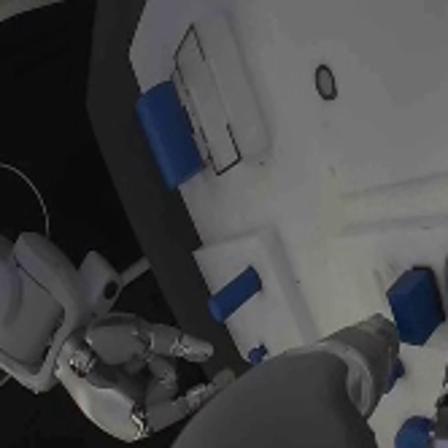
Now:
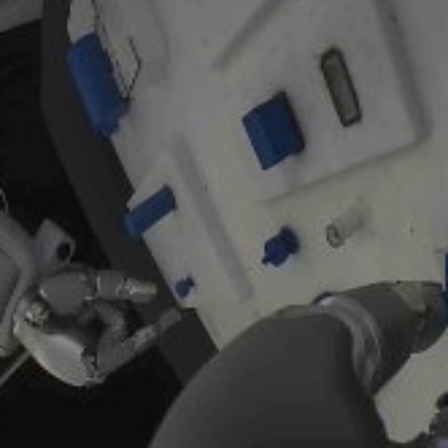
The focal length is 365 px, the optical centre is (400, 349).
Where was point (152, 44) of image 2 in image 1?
[252, 132]
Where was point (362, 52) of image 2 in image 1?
out of view
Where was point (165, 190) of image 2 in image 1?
[250, 272]
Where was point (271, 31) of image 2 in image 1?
[419, 193]
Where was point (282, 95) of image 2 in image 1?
[429, 273]
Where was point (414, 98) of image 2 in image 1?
out of view
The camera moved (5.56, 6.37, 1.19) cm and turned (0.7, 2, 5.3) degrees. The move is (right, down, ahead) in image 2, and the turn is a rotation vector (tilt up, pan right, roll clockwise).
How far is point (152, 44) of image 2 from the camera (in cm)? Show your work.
Same point in image 1: (252, 132)
Lens distortion: too large to triangulate
Depth ≈ 16.3 cm
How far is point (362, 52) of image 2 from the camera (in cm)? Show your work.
Same point in image 1: out of view, so can't triangulate
Depth ≈ 11.3 cm
